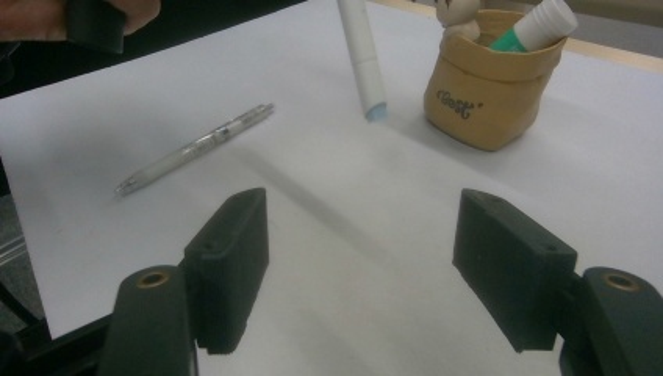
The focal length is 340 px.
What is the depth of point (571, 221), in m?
0.208
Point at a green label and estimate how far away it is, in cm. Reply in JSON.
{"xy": [507, 44], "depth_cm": 22.3}
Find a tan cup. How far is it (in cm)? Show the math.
Pixel: (487, 83)
Edges: (439, 56), (540, 98)
Apparent span = √((540 − 439)² + (98 − 56)²) = 109 px
True span ≈ 7.6 cm
Distance from the camera = focal length × true span ÷ apparent span = 340 × 7.6 ÷ 109 = 23.7 cm
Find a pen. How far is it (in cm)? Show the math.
Pixel: (196, 148)
Edges: (116, 192), (273, 106)
Apparent span = √((273 − 116)² + (192 − 106)²) = 179 px
True span ≈ 14.5 cm
Distance from the camera = focal length × true span ÷ apparent span = 340 × 14.5 ÷ 179 = 27.5 cm
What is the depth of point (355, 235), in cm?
21.0
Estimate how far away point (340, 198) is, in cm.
23.4
